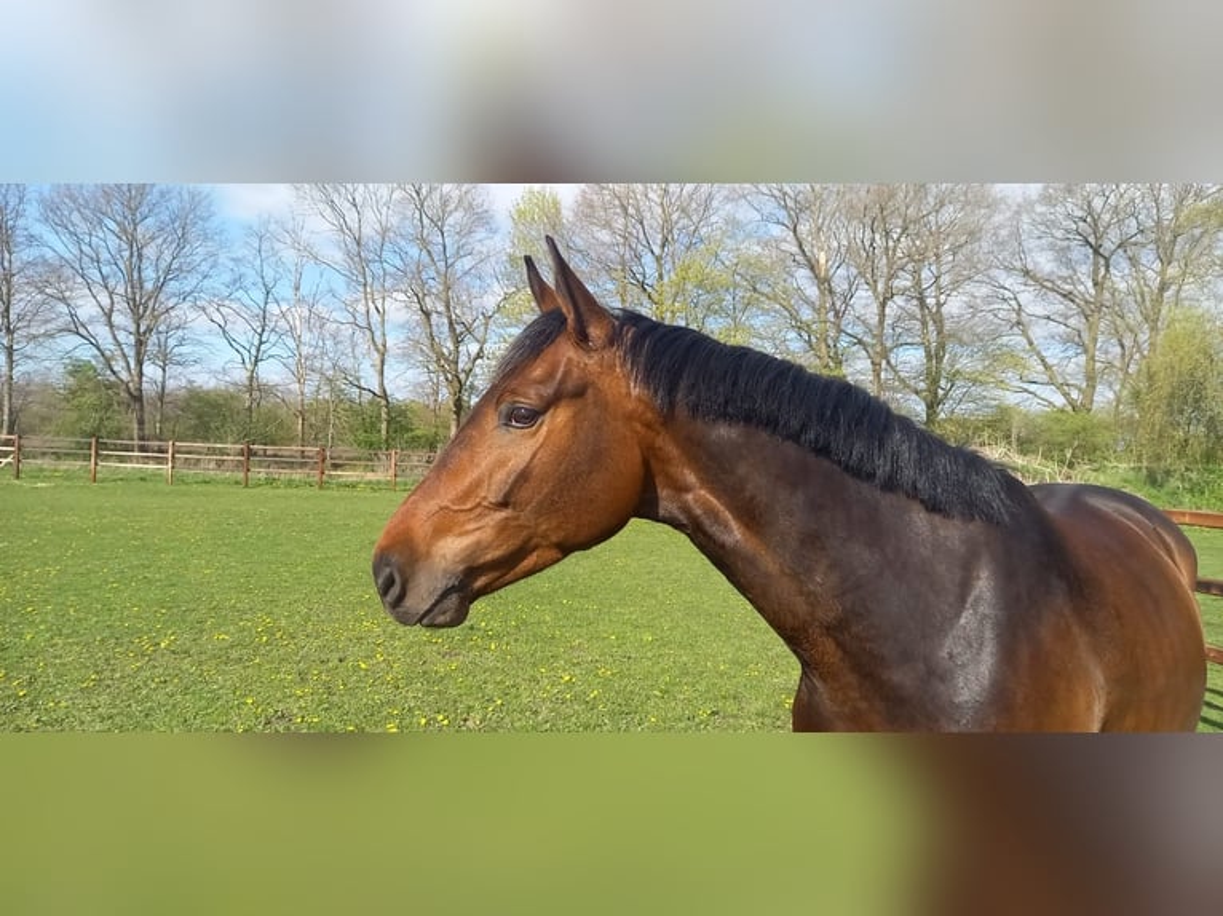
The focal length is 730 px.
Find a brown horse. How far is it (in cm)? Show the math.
Location: (808, 532)
Edge pixels: (463, 430), (1204, 653)
Apparent size = sqrt((1204 - 463)**2 + (653 - 430)**2) = 774 px
Real size ~ 140.0 cm
Distance from the camera = focal length * real size / apparent size = 730 * 140.0 / 774 = 132.0 cm
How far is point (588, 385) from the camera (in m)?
1.33
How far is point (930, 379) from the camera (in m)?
1.84
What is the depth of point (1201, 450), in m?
1.71
